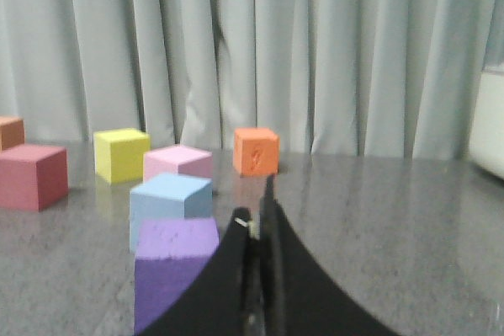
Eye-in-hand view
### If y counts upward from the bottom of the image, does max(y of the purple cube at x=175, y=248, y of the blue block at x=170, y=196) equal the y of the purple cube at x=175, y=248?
no

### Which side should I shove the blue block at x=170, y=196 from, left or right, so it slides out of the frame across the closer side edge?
right

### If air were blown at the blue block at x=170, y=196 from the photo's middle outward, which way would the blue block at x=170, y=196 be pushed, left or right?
left

